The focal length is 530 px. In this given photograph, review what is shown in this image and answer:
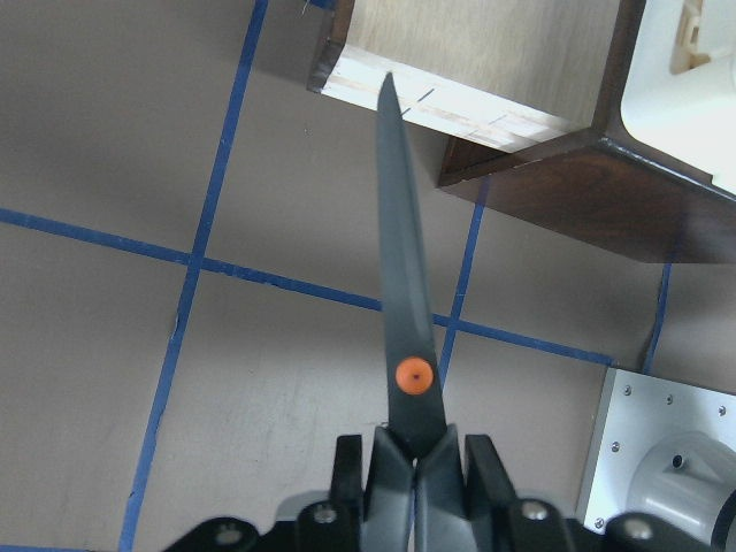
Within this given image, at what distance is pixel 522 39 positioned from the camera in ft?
1.07

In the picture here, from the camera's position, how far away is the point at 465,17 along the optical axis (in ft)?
1.04

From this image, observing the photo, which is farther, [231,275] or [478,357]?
[478,357]

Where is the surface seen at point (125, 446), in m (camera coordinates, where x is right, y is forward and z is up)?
(-0.194, 0.416, -0.135)

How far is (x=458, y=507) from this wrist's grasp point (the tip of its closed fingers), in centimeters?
2.7

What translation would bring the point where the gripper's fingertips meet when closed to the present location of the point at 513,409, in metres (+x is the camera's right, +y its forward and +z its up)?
(0.128, 0.370, -0.076)

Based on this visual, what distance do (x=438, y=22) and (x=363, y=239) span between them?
0.21 meters

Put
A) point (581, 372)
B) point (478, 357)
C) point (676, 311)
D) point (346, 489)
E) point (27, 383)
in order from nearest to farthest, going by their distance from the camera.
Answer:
point (346, 489) → point (27, 383) → point (478, 357) → point (581, 372) → point (676, 311)

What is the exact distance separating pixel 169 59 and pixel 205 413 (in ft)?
0.94

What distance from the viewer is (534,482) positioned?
540 millimetres

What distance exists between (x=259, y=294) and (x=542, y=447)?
32.6 centimetres

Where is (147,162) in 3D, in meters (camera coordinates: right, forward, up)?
(-0.176, 0.416, 0.088)

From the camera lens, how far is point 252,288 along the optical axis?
44.4cm

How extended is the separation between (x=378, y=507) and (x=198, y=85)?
1.270 feet

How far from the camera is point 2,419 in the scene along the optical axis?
0.39 metres

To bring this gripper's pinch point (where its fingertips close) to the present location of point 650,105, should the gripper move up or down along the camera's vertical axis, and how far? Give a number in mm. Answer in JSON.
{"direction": "up", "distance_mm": 148}

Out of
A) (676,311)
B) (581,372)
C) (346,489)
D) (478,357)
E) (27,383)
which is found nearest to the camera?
(346,489)

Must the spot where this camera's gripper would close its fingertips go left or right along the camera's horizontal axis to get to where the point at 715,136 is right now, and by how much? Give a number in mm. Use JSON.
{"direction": "right", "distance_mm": 165}

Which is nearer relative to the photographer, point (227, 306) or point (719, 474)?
point (227, 306)

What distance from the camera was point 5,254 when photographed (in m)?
0.39

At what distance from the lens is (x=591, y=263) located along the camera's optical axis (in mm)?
555

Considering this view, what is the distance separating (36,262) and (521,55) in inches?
14.53

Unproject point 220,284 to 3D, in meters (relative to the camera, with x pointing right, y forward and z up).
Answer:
(-0.125, 0.436, -0.008)

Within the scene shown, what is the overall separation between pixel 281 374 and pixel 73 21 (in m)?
0.32

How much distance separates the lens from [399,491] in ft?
0.44

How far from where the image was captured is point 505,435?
528mm

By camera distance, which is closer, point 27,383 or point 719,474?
point 27,383
